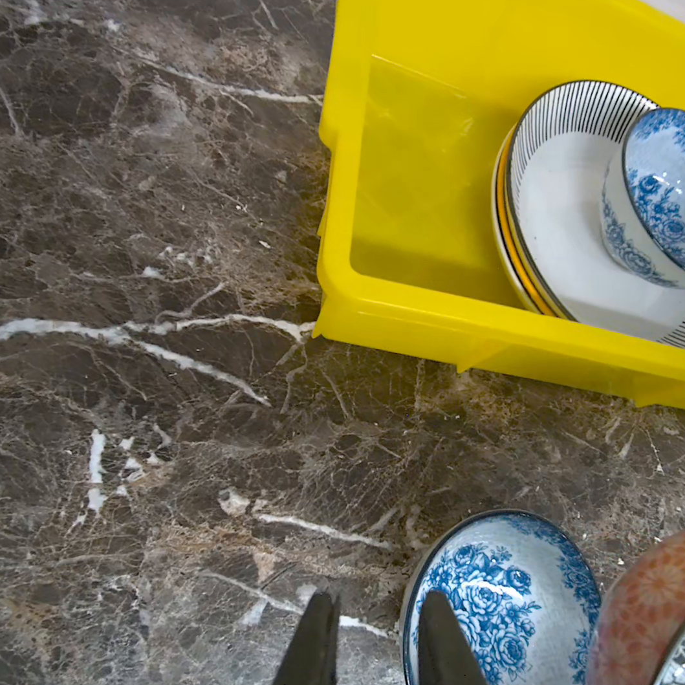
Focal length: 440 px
Question: The blue-floral bowl @ (681, 199) — how much sideways and how much up or down to line up?
[a] left by 23.3cm; up by 5.1cm
[b] right by 23.3cm; down by 5.1cm
[c] left by 23.3cm; down by 5.1cm
[d] right by 23.3cm; up by 5.1cm
Answer: d

Question: Is 70cm more than the distance from the fingertips to the yellow plastic bin @ (444, 59)?
[a] No
[b] Yes
Answer: b

Question: Moving forward 10cm along where it's aimed, does the hand stay short of the blue-floral bowl @ (681, 199)?
[a] No
[b] Yes
Answer: b

